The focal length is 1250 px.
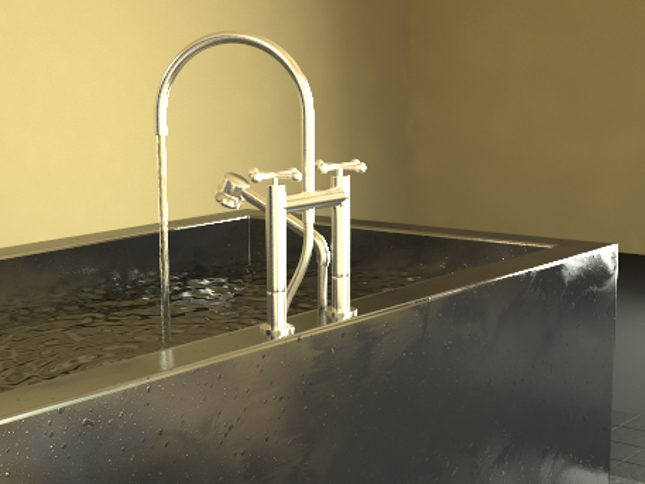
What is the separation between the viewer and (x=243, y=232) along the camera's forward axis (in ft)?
10.7

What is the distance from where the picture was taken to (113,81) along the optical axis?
6.03m

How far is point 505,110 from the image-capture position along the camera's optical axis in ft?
24.9

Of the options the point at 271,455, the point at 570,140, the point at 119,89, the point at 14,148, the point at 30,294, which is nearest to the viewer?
the point at 271,455

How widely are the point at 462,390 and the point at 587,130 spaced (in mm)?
5217

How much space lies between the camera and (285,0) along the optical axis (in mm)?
6998

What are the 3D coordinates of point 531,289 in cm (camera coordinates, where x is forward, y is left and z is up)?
(247, -40, -9)

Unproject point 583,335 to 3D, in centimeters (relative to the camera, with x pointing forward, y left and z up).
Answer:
(267, -54, -20)

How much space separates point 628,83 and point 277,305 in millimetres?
5559

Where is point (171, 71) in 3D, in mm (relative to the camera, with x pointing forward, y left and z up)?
(1981, 240, 272)

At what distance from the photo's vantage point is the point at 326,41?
24.0 ft

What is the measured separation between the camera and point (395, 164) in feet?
26.2

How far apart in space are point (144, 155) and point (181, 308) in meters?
3.67

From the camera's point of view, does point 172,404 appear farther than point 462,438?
No

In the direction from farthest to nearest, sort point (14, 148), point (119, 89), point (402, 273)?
point (119, 89), point (14, 148), point (402, 273)

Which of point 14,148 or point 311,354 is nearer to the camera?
point 311,354

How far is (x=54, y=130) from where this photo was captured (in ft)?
18.9

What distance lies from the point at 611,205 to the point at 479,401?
5106 mm

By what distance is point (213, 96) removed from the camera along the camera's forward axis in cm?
661

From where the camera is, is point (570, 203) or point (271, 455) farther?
point (570, 203)

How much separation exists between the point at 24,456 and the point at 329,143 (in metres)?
6.00

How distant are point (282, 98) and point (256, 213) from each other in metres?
3.83

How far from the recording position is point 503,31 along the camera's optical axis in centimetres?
754
